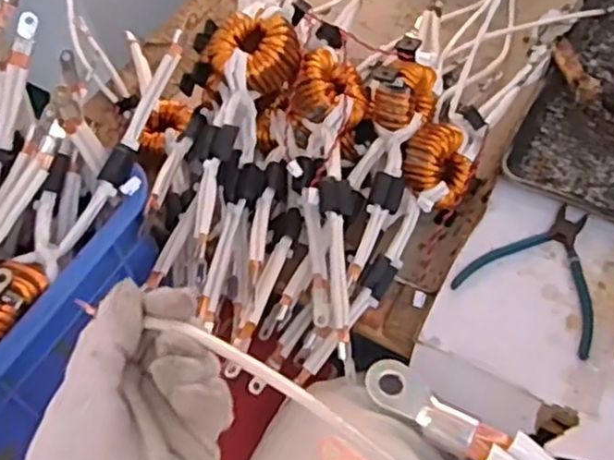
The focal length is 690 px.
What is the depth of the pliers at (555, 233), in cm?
62.7
